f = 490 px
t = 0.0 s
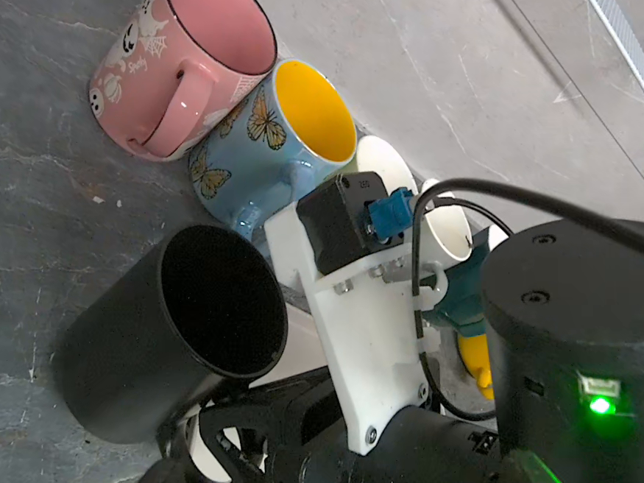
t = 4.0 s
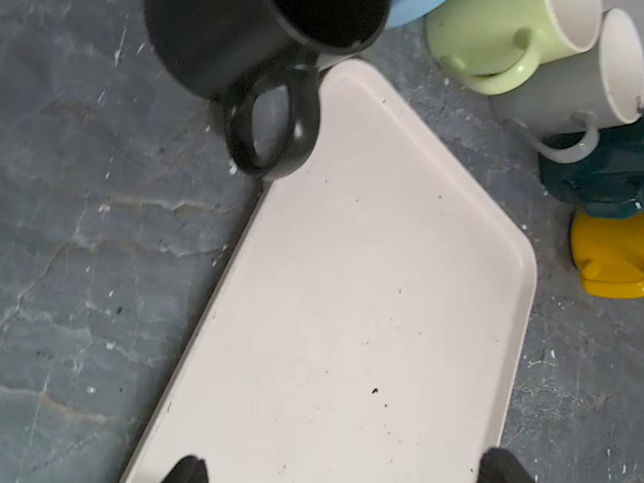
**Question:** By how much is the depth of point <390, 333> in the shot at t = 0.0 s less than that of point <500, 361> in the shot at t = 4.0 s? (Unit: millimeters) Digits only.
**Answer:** 222

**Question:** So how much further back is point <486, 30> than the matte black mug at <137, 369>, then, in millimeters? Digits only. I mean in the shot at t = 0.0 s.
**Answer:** 306

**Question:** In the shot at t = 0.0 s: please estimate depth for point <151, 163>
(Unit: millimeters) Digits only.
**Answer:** 385

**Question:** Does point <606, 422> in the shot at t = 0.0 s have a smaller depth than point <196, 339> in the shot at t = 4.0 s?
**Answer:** Yes.

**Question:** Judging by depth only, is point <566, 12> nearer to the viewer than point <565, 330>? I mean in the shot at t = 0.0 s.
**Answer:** No.

